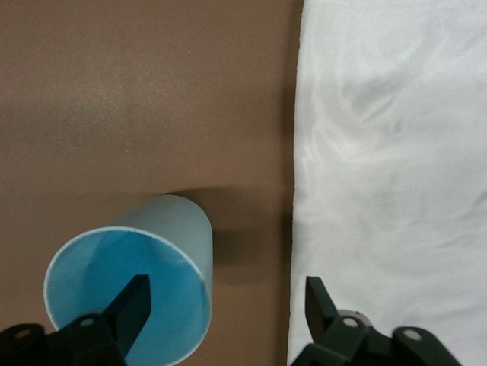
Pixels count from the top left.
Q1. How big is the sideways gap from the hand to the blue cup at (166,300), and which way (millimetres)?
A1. Probably 39 mm left.

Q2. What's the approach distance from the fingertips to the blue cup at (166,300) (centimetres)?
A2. Roughly 1.8 cm ahead of the tips.

